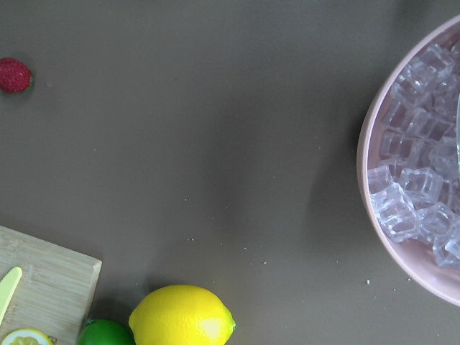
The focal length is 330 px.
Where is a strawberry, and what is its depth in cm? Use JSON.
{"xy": [14, 75], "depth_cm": 30.3}
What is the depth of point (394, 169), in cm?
26.8
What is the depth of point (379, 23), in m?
0.295
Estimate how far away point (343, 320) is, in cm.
32.4
